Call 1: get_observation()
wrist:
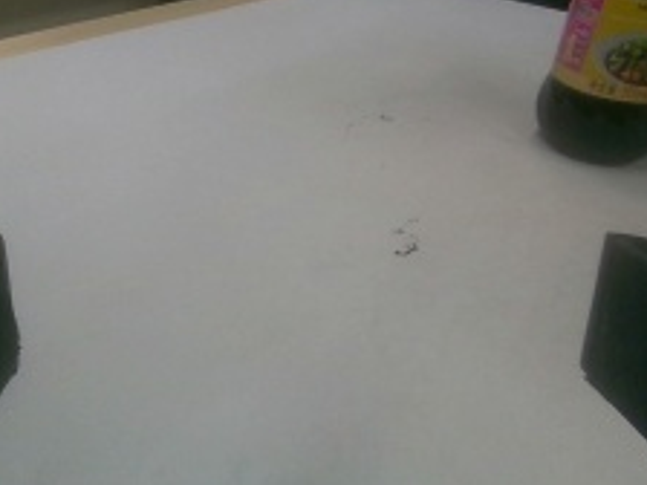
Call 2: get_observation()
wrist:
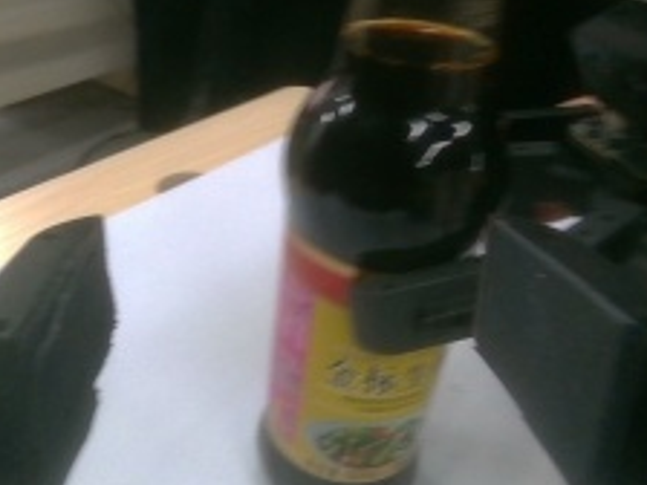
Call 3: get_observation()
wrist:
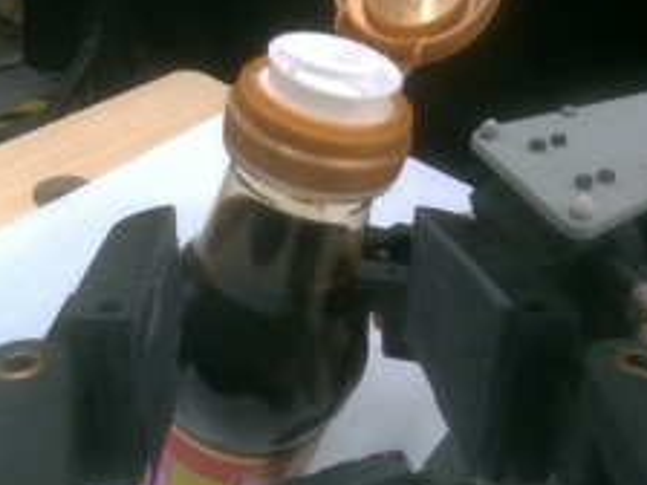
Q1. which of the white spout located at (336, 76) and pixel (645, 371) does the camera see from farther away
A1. The white spout located at (336, 76) is further away.

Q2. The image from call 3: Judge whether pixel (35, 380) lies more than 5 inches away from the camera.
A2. no

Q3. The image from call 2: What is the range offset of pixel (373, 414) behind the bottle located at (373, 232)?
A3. Depth difference is 1.5 inches.

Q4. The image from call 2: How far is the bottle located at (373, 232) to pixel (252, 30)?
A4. Straight line: 50.2 inches.

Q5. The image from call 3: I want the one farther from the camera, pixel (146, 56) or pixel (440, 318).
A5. Probably pixel (146, 56).

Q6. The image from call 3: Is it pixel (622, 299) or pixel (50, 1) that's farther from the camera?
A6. The farther one is pixel (50, 1).

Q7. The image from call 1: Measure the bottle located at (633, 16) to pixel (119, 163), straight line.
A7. Estimated: 9.8 inches.

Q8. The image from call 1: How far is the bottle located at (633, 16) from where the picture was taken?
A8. About 11.9 inches from the camera.

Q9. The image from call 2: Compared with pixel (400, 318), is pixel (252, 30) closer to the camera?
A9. no

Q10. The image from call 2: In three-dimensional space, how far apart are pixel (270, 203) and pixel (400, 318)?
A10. ~11.1 inches

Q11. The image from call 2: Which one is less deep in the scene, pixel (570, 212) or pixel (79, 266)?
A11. The nearer one is pixel (79, 266).

